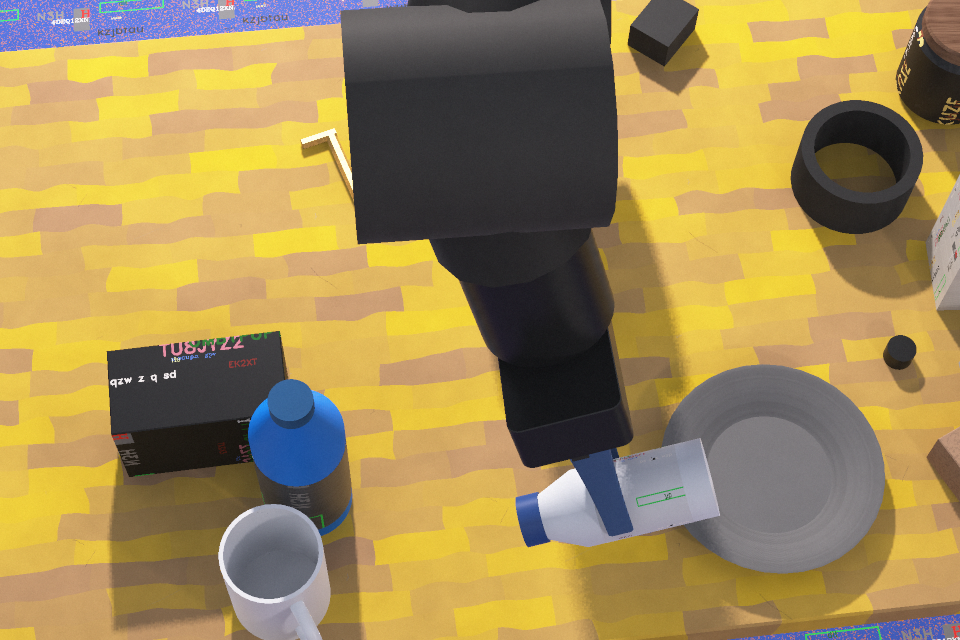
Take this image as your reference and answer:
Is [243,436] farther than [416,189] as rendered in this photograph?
Yes

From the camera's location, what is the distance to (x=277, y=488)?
1.21 meters

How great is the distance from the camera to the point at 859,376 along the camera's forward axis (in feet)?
4.47

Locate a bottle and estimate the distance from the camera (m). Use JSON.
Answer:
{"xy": [645, 490], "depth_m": 1.000}

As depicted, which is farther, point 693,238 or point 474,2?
point 693,238

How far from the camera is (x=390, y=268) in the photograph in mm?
1396

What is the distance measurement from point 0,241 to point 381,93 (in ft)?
2.38

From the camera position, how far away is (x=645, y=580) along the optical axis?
1.28 meters

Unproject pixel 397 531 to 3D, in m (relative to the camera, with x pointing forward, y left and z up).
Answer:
(1.298, 0.060, -0.155)

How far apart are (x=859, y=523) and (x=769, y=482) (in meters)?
0.07

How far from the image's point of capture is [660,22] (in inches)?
58.00

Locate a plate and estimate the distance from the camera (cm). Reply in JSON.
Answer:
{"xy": [782, 467], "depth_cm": 132.2}

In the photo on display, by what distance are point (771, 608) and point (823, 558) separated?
0.170 ft

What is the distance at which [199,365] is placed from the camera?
1265 mm

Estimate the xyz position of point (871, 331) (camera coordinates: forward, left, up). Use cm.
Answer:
(137.9, -30.5, -0.9)

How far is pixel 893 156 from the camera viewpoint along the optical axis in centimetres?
143.5

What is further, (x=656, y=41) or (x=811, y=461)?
(x=656, y=41)

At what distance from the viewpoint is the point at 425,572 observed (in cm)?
128.4

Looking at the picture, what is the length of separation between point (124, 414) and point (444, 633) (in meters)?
0.28
